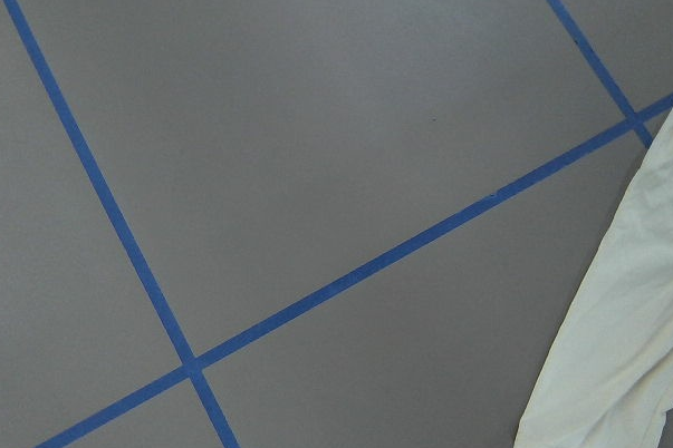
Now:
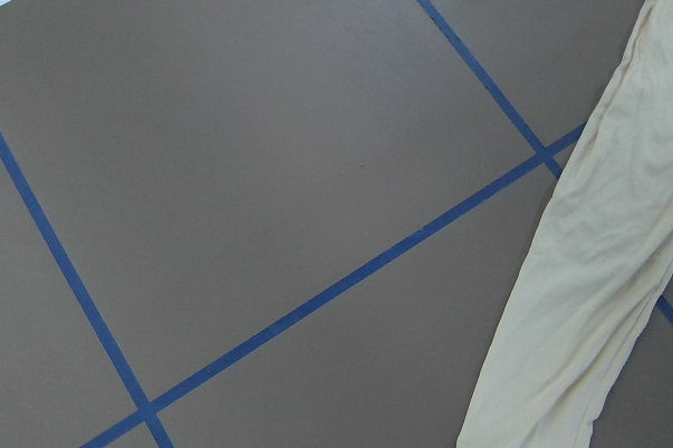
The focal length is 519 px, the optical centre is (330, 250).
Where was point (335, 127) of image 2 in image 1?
[407, 75]
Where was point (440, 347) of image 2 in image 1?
[507, 321]
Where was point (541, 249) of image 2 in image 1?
[625, 223]
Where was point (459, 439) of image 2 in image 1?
[522, 421]
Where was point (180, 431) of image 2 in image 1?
[226, 390]
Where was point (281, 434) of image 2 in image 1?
[333, 401]
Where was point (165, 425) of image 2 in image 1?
[211, 383]
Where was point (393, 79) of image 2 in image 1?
[473, 26]
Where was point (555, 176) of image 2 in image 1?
[644, 145]
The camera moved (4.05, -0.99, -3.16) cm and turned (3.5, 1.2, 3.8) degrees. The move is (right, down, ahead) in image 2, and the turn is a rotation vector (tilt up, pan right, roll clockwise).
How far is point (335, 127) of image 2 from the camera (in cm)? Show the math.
In image 1: (407, 75)
Lens distortion: small
Corrected for the turn = (407, 75) rotated by (-3.5, -1.2, -3.8) degrees = (384, 106)
Shift in x = 384 - 335 = 49 px
Pixels from centre = 384 - 330 = 54 px
Depth = (focal length · move right - pixels from centre · move ahead) / shift = (519 · 4.05 - 54 · (-3.16)) / 49 = (2101.95 - (-170.64)) / 49 = 2272.59 / 49 = 46.4 cm
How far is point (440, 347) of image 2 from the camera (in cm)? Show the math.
In image 1: (507, 321)
Lens distortion: small
Corrected for the turn = (507, 321) rotated by (-3.5, -1.2, -3.8) degrees = (502, 341)
Shift in x = 502 - 440 = 62 px
Pixels from centre = 502 - 330 = 172 px
Depth = (focal length · move right - pixels from centre · move ahead) / shift = (519 · 4.05 - 172 · (-3.16)) / 62 = (2101.95 - (-543.52)) / 62 = 2645.47 / 62 = 42.7 cm
